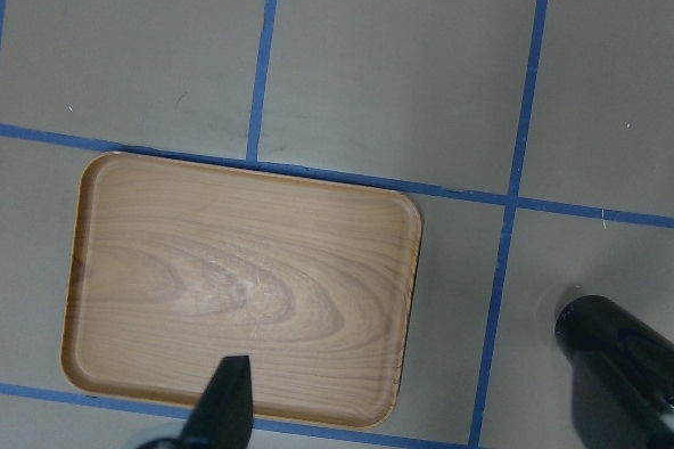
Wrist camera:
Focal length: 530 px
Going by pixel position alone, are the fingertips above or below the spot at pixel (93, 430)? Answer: above
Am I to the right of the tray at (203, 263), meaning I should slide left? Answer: yes
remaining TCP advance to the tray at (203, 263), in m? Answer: 0.320
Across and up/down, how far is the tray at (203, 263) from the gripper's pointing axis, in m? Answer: 0.164 to the left, 0.056 down
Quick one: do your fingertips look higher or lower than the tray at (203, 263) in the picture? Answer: lower
